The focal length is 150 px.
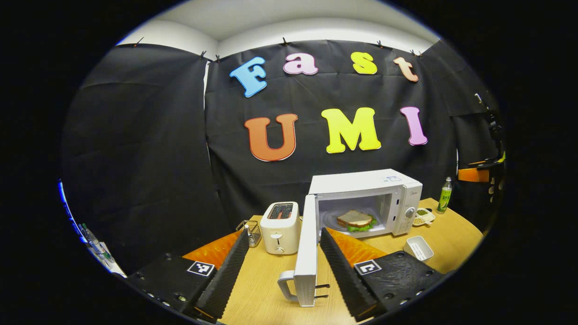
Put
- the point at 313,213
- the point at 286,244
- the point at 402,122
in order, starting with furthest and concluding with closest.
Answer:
the point at 402,122 > the point at 286,244 > the point at 313,213

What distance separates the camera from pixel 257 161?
0.861 m

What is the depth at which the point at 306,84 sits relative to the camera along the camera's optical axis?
0.830 m

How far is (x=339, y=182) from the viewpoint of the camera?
21.45 inches

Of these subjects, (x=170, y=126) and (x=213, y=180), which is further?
(x=213, y=180)

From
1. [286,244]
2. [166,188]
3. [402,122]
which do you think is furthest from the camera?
[402,122]

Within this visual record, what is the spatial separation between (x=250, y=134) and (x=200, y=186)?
1.506 feet

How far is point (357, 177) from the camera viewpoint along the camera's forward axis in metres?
0.579

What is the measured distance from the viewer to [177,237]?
1.858ft

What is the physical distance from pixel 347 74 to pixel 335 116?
378 millimetres

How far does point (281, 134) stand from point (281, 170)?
0.781 ft

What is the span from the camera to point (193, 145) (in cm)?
74.9

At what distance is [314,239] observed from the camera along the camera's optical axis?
22.8 cm

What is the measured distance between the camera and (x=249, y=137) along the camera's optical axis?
86.0 centimetres

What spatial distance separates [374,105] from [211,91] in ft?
3.569

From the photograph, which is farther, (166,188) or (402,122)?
(402,122)

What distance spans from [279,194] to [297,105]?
2.018ft

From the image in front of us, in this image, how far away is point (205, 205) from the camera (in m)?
0.766

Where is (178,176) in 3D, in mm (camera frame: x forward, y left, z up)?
(653, 599, -78)

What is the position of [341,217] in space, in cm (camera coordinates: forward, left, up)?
(56.1, -21.9, -25.8)

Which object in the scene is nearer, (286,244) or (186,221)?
(286,244)

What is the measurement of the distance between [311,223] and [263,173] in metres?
0.610

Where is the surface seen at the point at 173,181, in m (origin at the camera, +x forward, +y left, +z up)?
(0.625, 0.615, -0.110)
